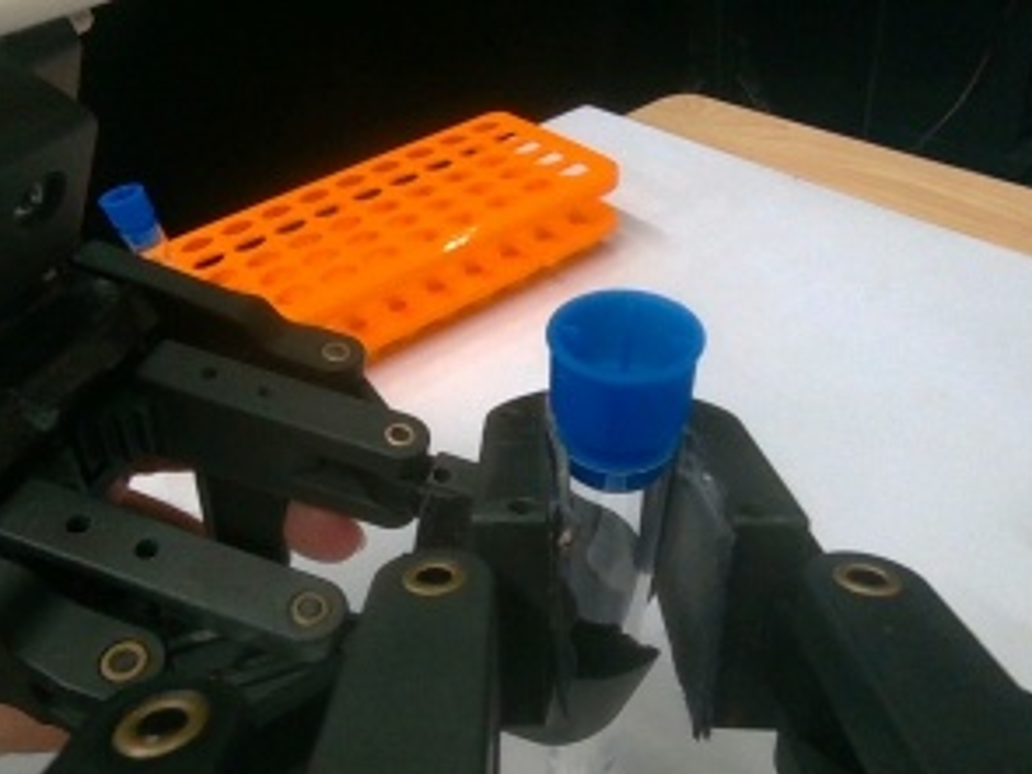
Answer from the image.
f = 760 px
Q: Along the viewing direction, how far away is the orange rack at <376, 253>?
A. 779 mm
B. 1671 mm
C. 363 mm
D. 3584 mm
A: C. 363 mm
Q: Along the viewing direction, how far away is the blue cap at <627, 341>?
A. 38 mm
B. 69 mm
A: B. 69 mm
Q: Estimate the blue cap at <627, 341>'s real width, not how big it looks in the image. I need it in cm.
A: 1.2 cm
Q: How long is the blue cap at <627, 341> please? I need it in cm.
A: 1.8 cm
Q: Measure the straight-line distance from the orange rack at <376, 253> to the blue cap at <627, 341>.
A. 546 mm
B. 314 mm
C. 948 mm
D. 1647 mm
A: B. 314 mm
